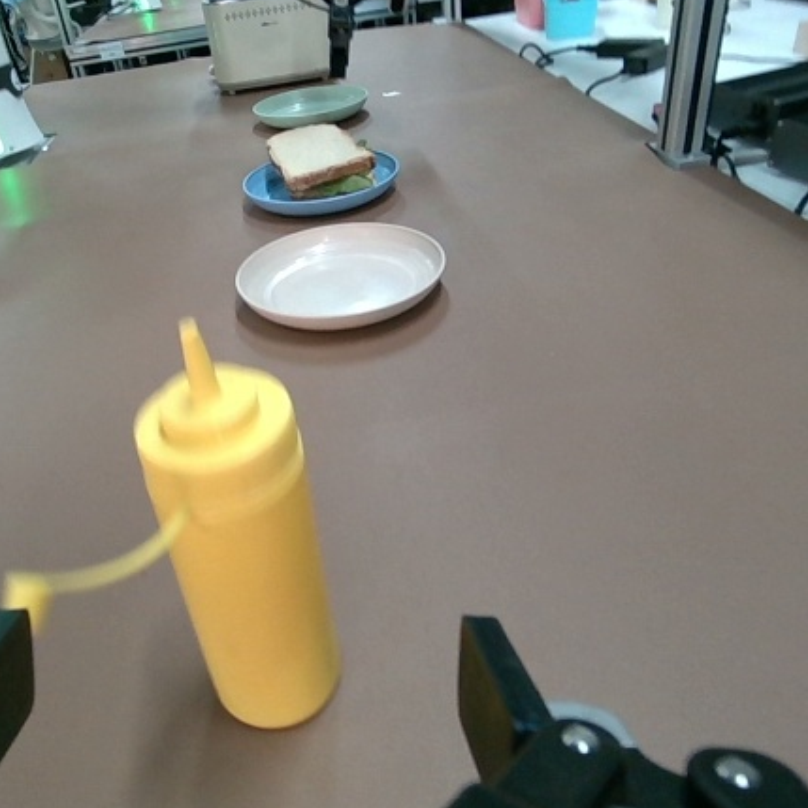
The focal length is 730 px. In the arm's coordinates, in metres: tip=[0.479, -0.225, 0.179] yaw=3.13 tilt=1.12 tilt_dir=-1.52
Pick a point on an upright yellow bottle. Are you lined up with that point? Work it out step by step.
Upright yellow bottle: pixel (240, 549)
Where the gripper would land if lowered vertically: below the picture
Gap right in the picture ~ -0.017 m
Gap up in the picture ~ 0.075 m
Picture right, in the arm's axes = (cos(yaw), sin(yaw)) = (cos(3.13), sin(3.13)) = (-1.000, 0.012)
Picture up, in the arm's axes = (-sin(yaw), cos(yaw)) = (-0.012, -1.000)
Move = gap right * picture right + gap up * picture up = -0.017 * (-1.000, 0.012) + 0.075 * (-0.012, -1.000) = (0.016, -0.075) m
Target = tip + move = (0.479, -0.225) + (0.016, -0.075) = (0.495, -0.300) m
Distance to move = sqrt(0.016**2 + (-0.075)**2) = 0.077 m
Lined up (within 0.02 m)? 0.077 >= 0.02, so no
